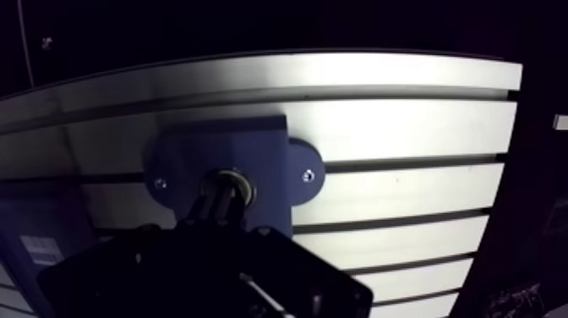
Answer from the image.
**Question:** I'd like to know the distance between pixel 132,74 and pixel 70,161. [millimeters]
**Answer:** 89 millimeters

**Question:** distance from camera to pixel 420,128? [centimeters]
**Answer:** 19.8 centimeters

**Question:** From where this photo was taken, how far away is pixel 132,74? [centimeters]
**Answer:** 17.9 centimeters

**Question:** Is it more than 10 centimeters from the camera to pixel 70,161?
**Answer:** Yes

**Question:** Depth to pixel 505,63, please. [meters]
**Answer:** 0.174 meters

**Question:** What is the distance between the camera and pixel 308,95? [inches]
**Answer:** 7.6 inches

